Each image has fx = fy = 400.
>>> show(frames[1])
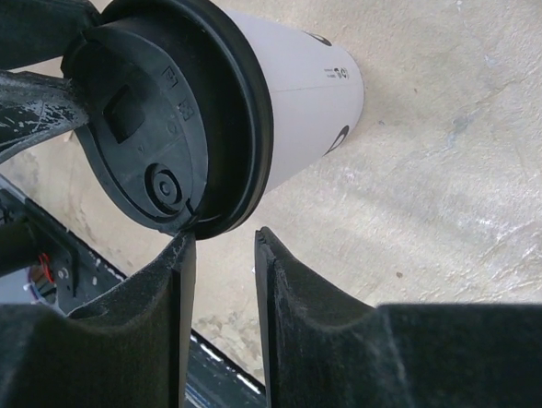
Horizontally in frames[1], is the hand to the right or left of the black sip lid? right
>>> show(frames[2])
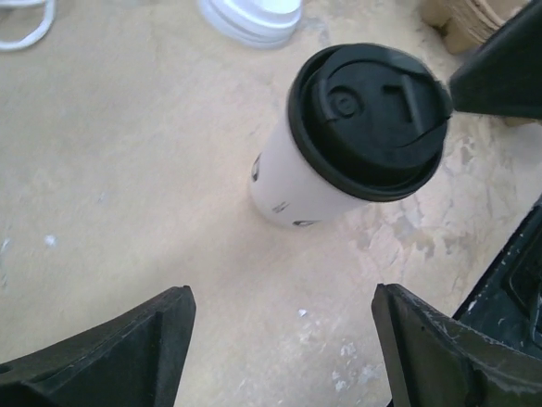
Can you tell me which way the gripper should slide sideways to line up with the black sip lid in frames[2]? right
